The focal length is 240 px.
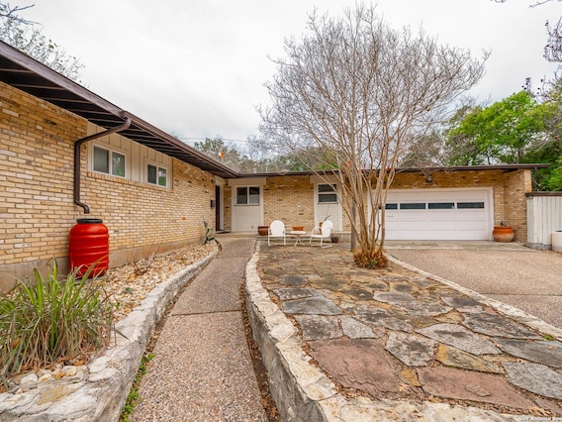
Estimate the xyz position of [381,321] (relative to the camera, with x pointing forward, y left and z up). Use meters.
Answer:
(2.13, -0.91, -1.00)

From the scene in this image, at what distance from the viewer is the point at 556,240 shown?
6.94 m

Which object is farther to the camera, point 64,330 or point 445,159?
point 445,159

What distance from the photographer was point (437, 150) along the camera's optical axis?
8121 mm

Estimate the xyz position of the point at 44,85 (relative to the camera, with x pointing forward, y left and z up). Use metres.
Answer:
(3.23, 3.12, 1.65)

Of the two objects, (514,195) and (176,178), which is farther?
(514,195)

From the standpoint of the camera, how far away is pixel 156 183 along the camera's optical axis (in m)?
6.14

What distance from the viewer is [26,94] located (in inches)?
133

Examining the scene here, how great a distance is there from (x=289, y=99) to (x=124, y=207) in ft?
13.2

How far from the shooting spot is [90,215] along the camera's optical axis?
425cm

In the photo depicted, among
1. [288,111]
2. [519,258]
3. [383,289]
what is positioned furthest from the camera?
[519,258]

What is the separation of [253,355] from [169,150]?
553 cm

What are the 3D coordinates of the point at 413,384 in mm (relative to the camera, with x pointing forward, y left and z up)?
(1315, -743, -973)

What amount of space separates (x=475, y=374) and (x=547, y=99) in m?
7.50

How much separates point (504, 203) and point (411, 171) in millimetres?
3618

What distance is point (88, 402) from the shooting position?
132 centimetres

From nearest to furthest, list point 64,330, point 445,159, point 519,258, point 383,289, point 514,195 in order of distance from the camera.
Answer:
point 64,330 → point 383,289 → point 519,258 → point 514,195 → point 445,159

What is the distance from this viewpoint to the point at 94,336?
180 cm

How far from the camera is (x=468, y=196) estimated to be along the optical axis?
29.7 feet

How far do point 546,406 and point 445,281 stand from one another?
2458mm

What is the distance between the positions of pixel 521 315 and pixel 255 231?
8787mm

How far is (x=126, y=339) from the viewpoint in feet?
6.39

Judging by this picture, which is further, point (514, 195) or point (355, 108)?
point (514, 195)
